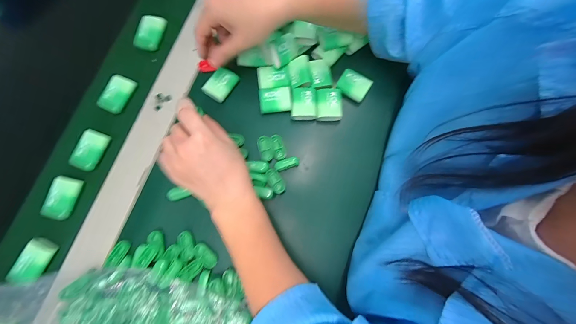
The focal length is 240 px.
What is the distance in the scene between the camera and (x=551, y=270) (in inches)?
6.07

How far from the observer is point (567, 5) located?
16.8cm

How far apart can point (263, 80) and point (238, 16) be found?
92mm

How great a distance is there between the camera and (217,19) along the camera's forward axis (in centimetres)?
27.7

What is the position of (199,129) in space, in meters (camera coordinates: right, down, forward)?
(-0.091, -0.033, 0.251)

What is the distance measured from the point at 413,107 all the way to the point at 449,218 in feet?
0.440

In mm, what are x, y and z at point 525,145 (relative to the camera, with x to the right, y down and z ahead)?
(180, -12, 185)

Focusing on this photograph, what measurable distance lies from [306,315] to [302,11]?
1.026 feet

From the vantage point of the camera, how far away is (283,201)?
13.70 inches

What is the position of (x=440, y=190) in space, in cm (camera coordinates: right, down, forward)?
(15.1, 2.8, 24.3)

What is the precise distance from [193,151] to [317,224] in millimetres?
190

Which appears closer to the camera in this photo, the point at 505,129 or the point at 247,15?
the point at 505,129

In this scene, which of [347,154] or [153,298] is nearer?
[153,298]

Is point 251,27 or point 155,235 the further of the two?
point 155,235

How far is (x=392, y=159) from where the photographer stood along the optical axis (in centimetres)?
30.6

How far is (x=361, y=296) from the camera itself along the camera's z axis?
0.257m

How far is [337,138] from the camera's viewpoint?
0.350 meters

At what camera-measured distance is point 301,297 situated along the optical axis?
9.37 inches

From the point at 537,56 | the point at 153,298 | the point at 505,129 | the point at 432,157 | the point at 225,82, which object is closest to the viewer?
the point at 537,56

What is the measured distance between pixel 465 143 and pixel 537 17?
10.2 cm

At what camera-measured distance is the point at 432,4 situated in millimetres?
258

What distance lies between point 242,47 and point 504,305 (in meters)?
0.327

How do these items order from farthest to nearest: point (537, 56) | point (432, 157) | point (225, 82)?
point (225, 82) > point (432, 157) > point (537, 56)
